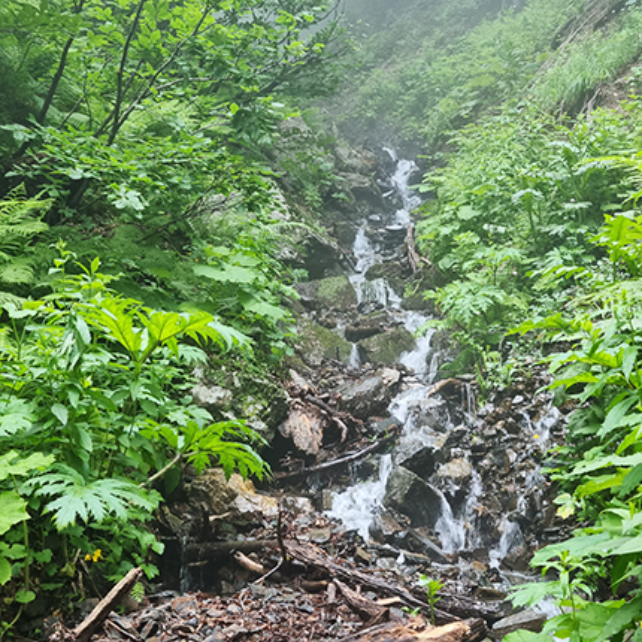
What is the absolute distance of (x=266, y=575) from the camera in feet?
14.4

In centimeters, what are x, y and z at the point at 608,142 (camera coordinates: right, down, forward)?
(315, -197, 702)

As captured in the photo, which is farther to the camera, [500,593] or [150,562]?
[500,593]

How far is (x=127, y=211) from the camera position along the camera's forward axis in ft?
18.0

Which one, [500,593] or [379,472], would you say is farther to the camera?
[379,472]

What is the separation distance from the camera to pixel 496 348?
690 centimetres

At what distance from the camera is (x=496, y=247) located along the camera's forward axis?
25.4 ft

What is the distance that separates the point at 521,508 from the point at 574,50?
10184 millimetres

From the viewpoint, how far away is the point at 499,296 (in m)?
6.46

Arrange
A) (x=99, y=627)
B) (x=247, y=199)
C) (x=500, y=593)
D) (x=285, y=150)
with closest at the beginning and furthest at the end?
(x=99, y=627), (x=500, y=593), (x=247, y=199), (x=285, y=150)

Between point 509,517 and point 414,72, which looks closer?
point 509,517

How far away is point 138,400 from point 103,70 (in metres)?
4.18

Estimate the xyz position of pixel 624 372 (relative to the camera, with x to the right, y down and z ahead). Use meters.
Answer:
(1.11, 0.18, 2.41)

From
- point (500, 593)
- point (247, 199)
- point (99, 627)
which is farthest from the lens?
point (247, 199)

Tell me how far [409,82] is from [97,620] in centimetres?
1853

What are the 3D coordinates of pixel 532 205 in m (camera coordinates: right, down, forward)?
(2.32, -1.29, 7.10)

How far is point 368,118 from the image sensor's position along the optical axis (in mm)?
19979

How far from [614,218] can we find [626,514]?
1.82m

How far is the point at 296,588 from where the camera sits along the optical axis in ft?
14.2

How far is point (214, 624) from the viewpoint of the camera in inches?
151

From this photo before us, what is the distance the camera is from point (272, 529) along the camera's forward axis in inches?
191

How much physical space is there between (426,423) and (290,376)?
4.94 ft

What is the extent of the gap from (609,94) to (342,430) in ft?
21.3
